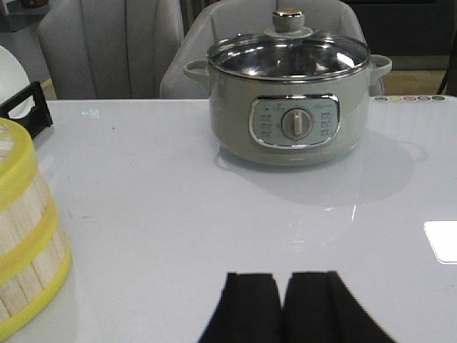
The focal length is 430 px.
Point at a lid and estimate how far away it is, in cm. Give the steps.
Pixel: (291, 53)
Edges: (213, 45), (367, 45)
Size in the image = 367 - 213 = 154 px
Physical size ≈ 23.1 cm
Distance = focal length × physical size / size in the image = 430 × 23.1 / 154 = 64.5 cm
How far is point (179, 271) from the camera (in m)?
0.454
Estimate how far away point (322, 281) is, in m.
0.112
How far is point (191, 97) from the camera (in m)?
0.930
